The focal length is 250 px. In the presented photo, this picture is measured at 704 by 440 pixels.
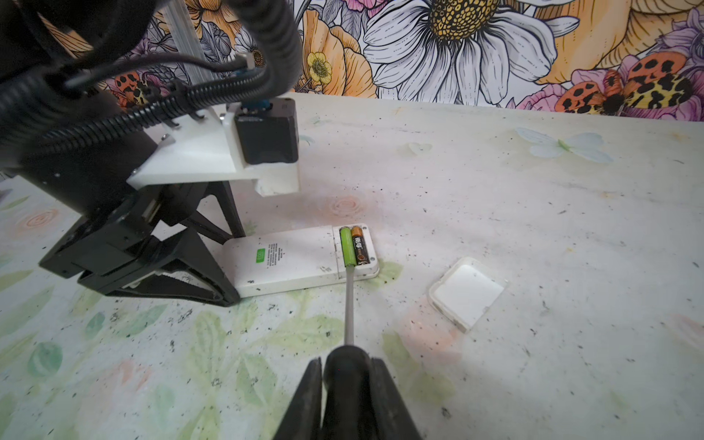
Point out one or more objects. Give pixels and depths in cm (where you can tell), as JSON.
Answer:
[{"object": "table", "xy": [532, 209], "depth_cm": 25.0}, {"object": "screwdriver", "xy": [349, 304]}]

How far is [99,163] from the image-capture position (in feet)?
0.425

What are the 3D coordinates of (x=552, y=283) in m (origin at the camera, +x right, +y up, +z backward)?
(0.162, -0.037, -0.193)

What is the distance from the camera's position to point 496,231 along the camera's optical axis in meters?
0.233

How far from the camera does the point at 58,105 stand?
118 millimetres

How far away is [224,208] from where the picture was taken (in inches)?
8.73

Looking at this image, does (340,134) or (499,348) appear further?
(340,134)

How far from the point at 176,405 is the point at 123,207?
0.389ft

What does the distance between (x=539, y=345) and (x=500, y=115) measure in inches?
14.38

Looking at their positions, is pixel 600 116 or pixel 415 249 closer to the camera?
pixel 415 249

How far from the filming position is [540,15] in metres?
0.361

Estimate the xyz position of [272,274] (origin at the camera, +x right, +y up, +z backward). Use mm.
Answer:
(-61, -33, -205)

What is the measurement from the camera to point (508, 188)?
276mm

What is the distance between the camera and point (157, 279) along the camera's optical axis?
173 millimetres

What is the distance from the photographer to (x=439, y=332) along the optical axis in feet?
0.571

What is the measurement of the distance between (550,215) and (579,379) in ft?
0.491

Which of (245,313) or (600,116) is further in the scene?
(600,116)
